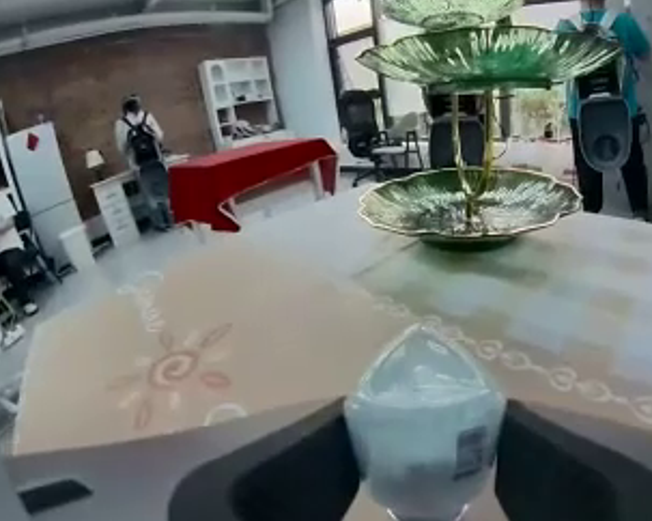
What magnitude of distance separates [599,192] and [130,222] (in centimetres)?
468.3

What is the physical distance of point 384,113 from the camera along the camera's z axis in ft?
13.65

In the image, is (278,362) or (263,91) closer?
(278,362)

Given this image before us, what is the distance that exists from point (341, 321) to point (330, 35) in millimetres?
5181

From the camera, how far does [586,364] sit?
0.479 feet

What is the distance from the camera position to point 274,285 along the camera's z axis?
340 millimetres

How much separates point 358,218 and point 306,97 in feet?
16.31

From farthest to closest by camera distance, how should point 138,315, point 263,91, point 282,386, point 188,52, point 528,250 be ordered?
1. point 263,91
2. point 188,52
3. point 138,315
4. point 528,250
5. point 282,386

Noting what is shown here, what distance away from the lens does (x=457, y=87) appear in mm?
205

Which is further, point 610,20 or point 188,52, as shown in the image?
point 188,52

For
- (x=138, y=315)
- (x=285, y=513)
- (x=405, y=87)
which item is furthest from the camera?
(x=405, y=87)

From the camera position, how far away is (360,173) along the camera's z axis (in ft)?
14.42

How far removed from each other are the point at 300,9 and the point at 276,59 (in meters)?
0.91

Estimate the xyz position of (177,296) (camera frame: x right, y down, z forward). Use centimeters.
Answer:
(-16.6, 3.9, 37.2)

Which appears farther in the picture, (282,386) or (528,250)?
(528,250)

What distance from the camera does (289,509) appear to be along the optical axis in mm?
74

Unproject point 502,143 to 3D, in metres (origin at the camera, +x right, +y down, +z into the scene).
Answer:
(1.701, -1.196, 2.791)

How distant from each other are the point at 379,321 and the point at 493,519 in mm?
156

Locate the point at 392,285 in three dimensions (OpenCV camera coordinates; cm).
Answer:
(5.8, 2.2, 28.5)

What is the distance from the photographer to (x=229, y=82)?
451.9cm

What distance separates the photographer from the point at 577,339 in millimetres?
164

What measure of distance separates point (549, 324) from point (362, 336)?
134 mm

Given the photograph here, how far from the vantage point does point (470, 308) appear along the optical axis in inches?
8.89
